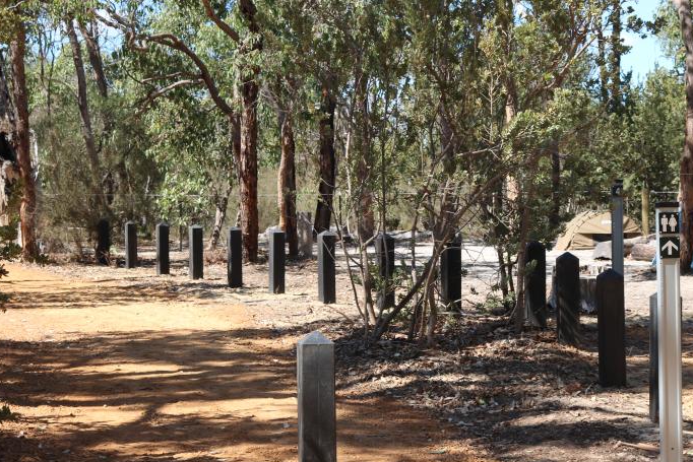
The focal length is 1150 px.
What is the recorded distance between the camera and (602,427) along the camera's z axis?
7.88 m

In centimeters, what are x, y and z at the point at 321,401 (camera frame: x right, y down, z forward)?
(-14, 96, 652)

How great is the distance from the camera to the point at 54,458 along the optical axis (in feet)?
24.7

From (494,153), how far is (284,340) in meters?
3.73

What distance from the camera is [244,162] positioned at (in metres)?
23.8

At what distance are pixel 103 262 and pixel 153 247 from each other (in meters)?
6.98

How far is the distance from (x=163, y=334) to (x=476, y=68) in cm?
515

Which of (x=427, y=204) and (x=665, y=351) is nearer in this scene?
(x=665, y=351)

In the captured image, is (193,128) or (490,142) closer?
(490,142)

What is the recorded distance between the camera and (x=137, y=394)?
971 centimetres

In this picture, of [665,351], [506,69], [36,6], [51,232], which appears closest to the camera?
[665,351]

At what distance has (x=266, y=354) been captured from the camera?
1176cm

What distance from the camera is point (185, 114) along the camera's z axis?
88.8 feet

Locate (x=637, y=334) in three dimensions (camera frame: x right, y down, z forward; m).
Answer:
(3.06, 1.09, 12.02)

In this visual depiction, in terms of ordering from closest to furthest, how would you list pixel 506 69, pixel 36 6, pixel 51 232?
pixel 506 69
pixel 36 6
pixel 51 232

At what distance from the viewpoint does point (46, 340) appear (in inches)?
512

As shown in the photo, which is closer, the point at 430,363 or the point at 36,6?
the point at 430,363

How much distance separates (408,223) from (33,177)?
548 inches

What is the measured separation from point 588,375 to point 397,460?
279 cm

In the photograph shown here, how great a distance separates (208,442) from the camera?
7.97 meters

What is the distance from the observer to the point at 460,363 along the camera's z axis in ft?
33.9

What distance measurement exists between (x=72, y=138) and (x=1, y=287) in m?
9.51

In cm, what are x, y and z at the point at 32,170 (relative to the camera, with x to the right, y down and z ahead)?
(-643, -125, 2411)
